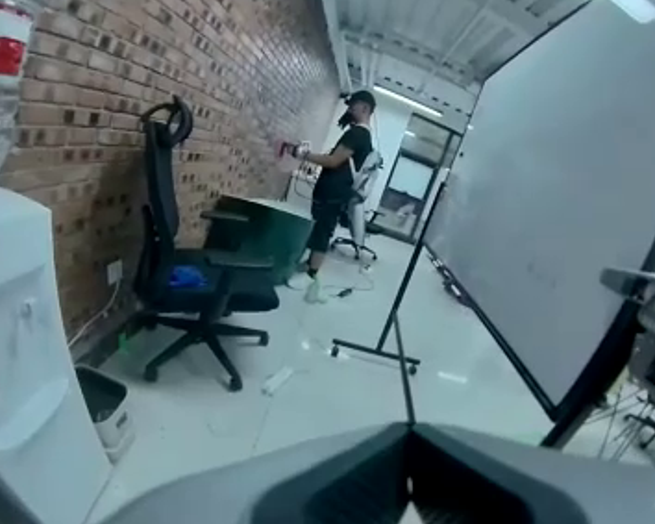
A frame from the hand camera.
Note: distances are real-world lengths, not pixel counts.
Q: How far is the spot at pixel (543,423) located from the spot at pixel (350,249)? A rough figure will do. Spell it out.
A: Two hundred ninety-nine centimetres
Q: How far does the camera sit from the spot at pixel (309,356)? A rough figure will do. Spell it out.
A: One hundred forty-nine centimetres
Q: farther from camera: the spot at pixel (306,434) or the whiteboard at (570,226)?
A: The spot at pixel (306,434)
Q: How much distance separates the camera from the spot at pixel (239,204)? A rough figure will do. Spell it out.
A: One hundred seventy-five centimetres
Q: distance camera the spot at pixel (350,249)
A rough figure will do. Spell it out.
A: Three hundred seventy-nine centimetres
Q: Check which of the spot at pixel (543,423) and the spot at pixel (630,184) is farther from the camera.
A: The spot at pixel (543,423)
